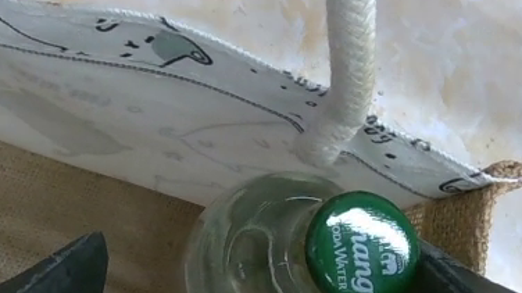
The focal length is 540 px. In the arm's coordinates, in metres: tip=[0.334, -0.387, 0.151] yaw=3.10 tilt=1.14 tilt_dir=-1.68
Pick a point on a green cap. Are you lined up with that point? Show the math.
Green cap: pixel (361, 249)
Spot straight below the gripper: (243, 255)
Offset right in the picture ≈ 0.020 m
Offset up in the picture ≈ -0.004 m
Picture right, in the arm's axes = (cos(yaw), sin(yaw)) = (cos(3.10), sin(3.10)) = (-0.999, 0.042)
Picture up, in the arm's axes = (-sin(yaw), cos(yaw)) = (-0.042, -0.999)
Move = offset right * picture right + offset up * picture up = 0.020 * (-0.999, 0.042) + (-0.004) * (-0.042, -0.999) = (-0.020, 0.005) m
Target = tip + move = (0.334, -0.387) + (-0.020, 0.005) = (0.314, -0.382) m
Distance to move = sqrt((-0.020)^2 + 0.005^2) = 0.021 m
Lined up (within 0.02 m)? 0.021 >= 0.02, so no
